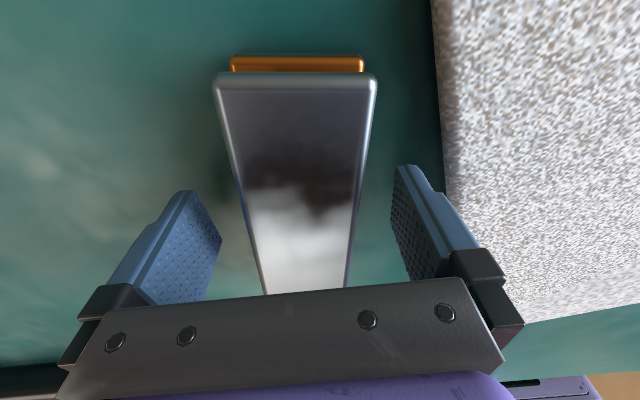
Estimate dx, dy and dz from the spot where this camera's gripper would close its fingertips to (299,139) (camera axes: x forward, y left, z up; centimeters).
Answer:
(-4.8, -0.4, 2.3)

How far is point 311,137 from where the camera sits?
0.08 m

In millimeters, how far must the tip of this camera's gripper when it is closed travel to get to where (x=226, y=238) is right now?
64

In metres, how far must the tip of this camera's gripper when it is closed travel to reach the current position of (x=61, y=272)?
0.19

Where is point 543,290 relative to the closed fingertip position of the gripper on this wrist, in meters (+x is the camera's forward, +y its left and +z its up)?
(0.071, -0.189, -0.069)

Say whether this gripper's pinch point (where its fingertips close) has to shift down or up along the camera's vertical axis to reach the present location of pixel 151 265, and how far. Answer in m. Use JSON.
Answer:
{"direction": "down", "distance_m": 0.019}

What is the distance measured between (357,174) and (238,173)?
0.04m

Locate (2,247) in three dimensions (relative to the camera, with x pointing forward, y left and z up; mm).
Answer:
(160, 201, -30)

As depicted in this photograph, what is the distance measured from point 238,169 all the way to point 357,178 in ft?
0.14

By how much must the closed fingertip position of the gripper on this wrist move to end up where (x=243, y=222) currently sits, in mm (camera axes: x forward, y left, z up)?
(24, 36, -10)

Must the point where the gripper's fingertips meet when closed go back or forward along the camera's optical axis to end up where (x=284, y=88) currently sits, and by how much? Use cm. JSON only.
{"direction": "back", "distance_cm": 5.8}

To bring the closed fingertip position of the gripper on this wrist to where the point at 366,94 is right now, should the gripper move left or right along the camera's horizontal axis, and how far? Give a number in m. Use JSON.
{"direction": "right", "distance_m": 0.024}

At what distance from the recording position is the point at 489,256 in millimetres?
73

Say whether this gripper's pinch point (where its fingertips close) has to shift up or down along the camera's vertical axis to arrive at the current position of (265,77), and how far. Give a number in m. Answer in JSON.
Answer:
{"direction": "up", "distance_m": 0.038}

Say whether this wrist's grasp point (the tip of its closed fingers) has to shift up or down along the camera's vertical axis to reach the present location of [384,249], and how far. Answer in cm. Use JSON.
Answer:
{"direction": "down", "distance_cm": 3.1}

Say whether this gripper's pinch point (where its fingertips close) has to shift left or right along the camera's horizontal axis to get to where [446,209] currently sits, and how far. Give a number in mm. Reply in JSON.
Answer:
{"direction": "right", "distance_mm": 56}

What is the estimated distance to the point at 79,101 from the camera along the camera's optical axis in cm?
10.5

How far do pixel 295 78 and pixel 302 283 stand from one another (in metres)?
0.10

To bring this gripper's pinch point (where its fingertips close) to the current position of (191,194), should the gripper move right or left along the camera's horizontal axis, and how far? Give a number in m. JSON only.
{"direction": "left", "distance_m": 0.049}

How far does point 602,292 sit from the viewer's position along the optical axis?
0.21 m
